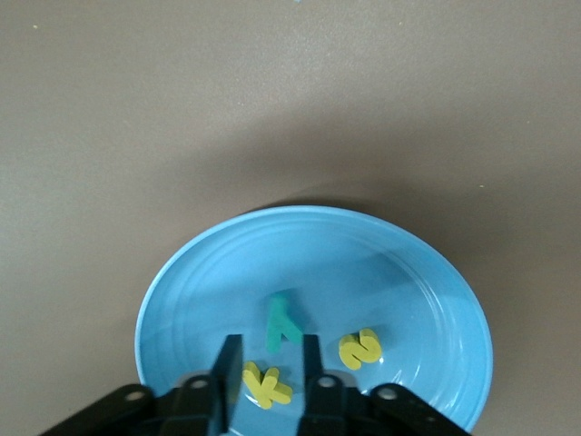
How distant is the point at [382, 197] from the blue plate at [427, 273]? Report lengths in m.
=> Approximately 0.046 metres.
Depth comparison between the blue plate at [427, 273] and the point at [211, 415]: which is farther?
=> The blue plate at [427, 273].
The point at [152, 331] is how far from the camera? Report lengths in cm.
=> Approximately 20.2 centimetres.
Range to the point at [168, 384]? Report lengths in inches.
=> Approximately 8.4 inches.
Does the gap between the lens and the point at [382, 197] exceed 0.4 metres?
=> No.
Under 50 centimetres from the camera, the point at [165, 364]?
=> Yes.
